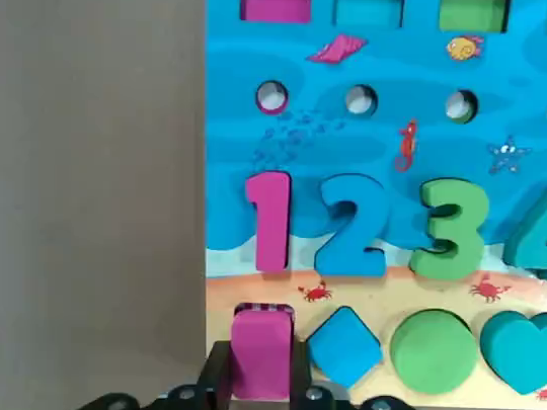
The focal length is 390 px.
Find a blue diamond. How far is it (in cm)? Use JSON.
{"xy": [342, 345], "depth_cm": 15.5}
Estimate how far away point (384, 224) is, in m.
0.149
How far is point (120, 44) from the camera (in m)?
0.144
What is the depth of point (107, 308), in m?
0.164
